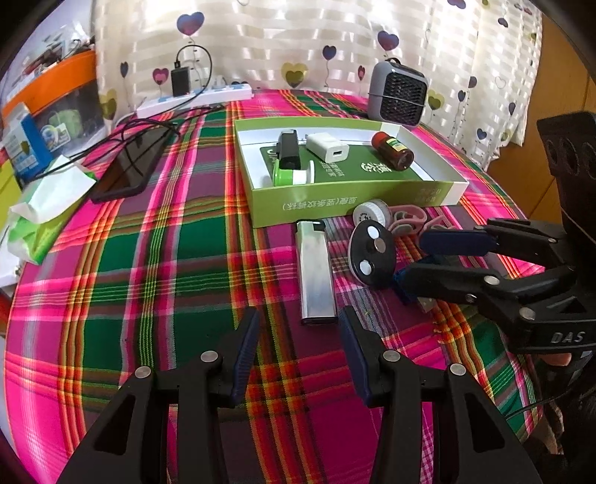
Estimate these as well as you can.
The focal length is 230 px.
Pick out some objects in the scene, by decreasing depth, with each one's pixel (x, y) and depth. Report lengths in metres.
1. white power strip: [239, 92]; 0.378 m
2. black plastic part: [180, 76]; 0.319 m
3. gray portable heater: [397, 93]; 0.306 m
4. brown glass bottle: [400, 157]; 0.229 m
5. white charger: [329, 149]; 0.223 m
6. black plastic part: [287, 149]; 0.196 m
7. black smartphone: [130, 172]; 0.196 m
8. black plastic part: [318, 225]; 0.163 m
9. green cardboard box: [338, 188]; 0.158 m
10. black plastic part: [361, 247]; 0.141 m
11. silver lighter: [318, 304]; 0.126 m
12. black plastic part: [318, 321]; 0.122 m

